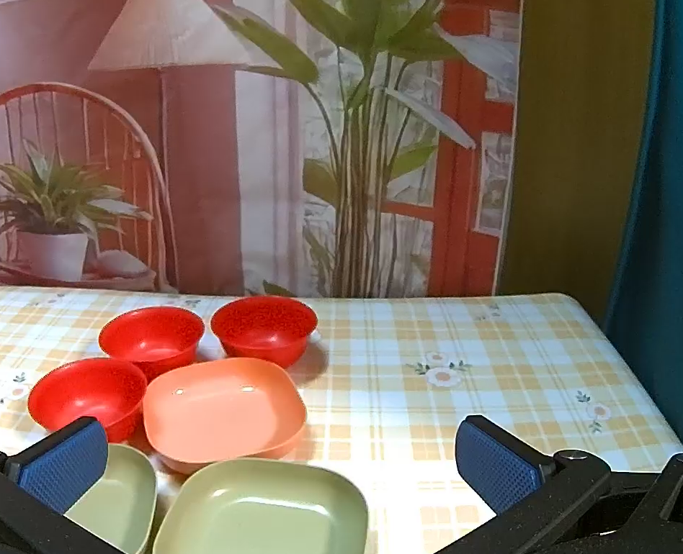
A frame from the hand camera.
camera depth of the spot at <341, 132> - 74.2 centimeters
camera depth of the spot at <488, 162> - 74.8 centimeters
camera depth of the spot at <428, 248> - 80.4 centimeters
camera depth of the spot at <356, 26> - 67.6 centimeters
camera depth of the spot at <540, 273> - 84.1 centimeters
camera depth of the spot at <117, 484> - 41.1 centimeters
